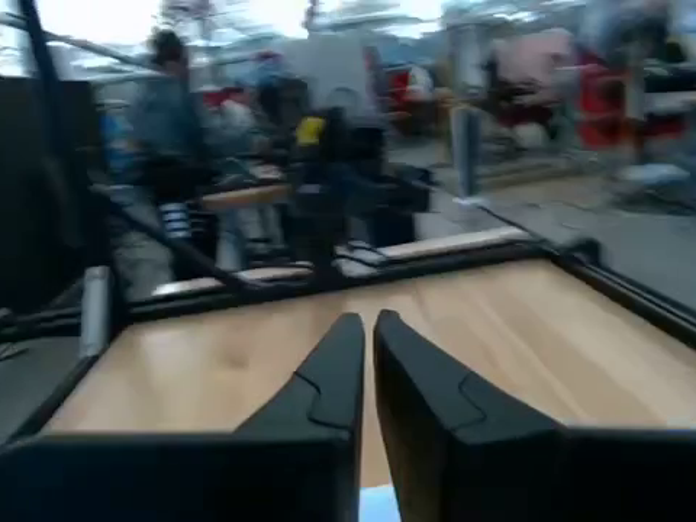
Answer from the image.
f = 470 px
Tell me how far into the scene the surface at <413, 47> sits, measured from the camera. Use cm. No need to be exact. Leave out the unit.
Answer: 436
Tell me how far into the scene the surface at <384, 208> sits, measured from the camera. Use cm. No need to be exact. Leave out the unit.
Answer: 55
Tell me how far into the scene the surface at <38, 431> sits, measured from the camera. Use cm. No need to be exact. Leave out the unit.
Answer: 51
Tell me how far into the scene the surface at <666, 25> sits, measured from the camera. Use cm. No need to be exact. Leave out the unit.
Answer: 349
